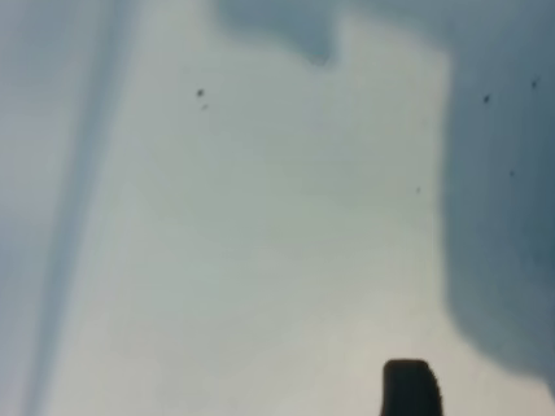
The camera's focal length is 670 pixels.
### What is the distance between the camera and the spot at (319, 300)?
24.9 cm

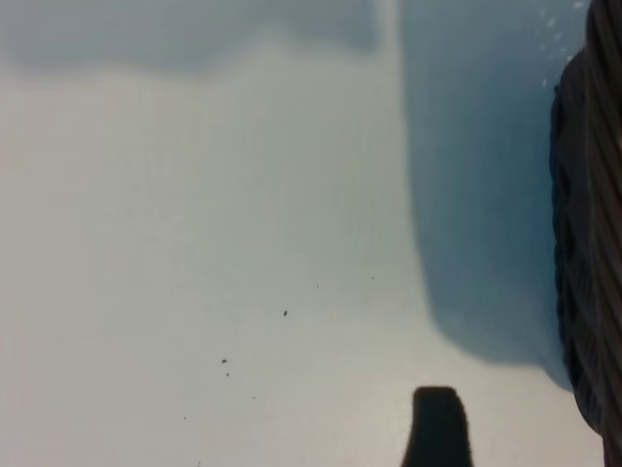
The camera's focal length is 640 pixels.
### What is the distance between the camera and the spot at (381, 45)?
27.2 cm

